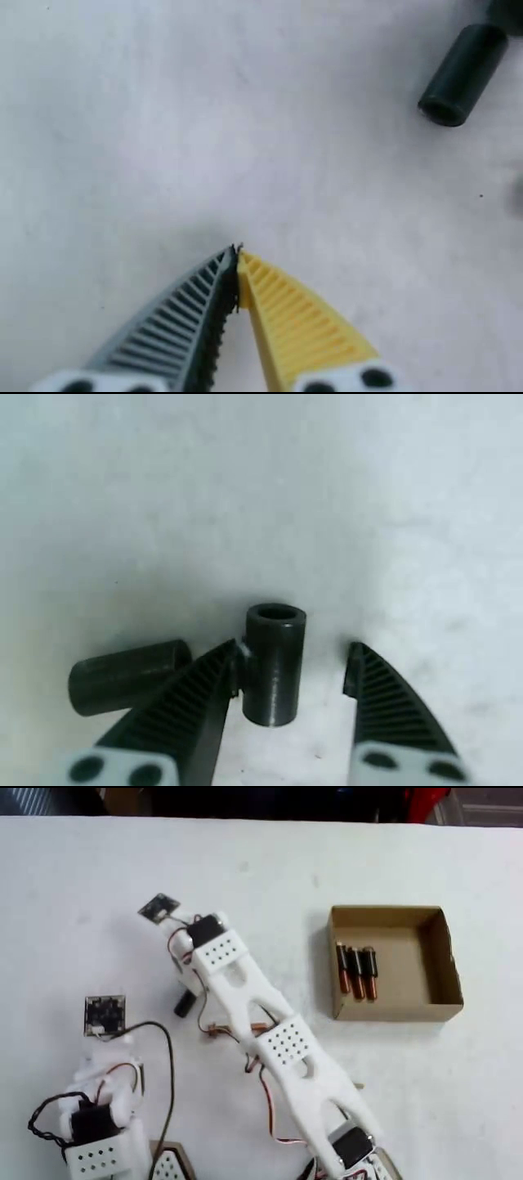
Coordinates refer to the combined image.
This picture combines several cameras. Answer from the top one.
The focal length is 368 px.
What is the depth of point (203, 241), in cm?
14.4
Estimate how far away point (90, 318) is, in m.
0.143
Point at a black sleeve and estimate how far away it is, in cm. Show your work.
Pixel: (465, 73)
Opposite edges: (442, 60), (485, 86)
Apparent size = sqrt((485 - 442)^2 + (86 - 60)^2) = 50 px
Real size ≈ 1.7 cm
Depth = focal length * real size / apparent size = 368 * 1.7 / 50 = 12.5 cm
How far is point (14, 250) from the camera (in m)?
0.151
